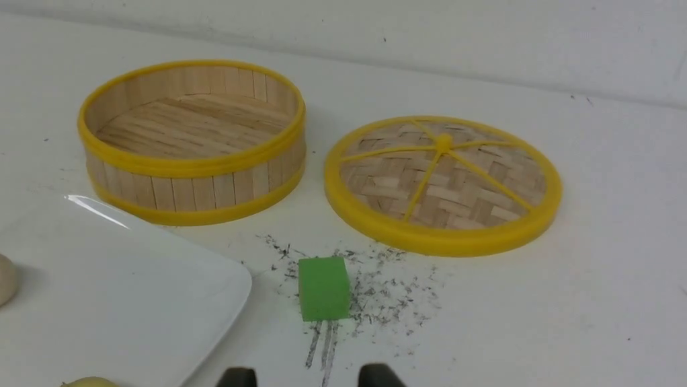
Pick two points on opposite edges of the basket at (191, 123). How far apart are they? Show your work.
Real span ≈ 20.2 cm
Edges: (85, 147), (304, 138)
Span in the image = √((304 - 85)² + (147 - 138)²) = 219 px
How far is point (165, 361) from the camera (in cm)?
42.6
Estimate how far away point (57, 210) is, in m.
0.561
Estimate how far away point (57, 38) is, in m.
0.911
